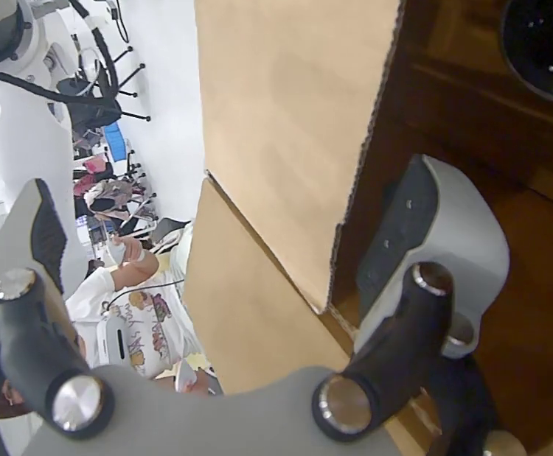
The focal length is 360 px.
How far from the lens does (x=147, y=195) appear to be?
4038 mm

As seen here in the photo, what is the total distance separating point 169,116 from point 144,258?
189.2 cm

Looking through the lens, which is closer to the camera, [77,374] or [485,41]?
[77,374]

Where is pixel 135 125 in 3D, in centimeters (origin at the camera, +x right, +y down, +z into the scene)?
(-160.9, -110.5, 363.0)

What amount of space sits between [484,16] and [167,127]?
2.90 metres

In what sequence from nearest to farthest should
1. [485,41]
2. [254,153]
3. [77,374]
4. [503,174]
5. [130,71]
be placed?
[77,374] < [254,153] < [485,41] < [503,174] < [130,71]

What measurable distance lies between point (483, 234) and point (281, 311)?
0.373 feet

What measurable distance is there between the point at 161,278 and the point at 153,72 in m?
2.16

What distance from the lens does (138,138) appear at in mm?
3779

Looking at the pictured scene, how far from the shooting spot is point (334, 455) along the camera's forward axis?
6.0 cm

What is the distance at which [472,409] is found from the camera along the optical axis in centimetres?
8.3

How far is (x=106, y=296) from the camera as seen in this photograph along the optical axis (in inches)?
42.75

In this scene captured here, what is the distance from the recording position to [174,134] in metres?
2.68

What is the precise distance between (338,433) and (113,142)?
4573 millimetres

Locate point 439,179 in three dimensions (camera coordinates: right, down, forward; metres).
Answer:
(0.040, -0.012, 0.092)

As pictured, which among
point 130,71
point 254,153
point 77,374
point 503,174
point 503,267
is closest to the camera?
point 77,374

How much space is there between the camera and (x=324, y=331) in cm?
16.1

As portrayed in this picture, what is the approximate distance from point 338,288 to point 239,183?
0.218 feet

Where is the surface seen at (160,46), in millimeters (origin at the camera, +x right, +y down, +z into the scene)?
(-859, -1300, 2290)

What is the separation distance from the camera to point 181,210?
10.598 feet

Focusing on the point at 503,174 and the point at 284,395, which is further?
the point at 503,174

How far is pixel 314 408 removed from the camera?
6.3 centimetres

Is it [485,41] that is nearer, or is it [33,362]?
[33,362]
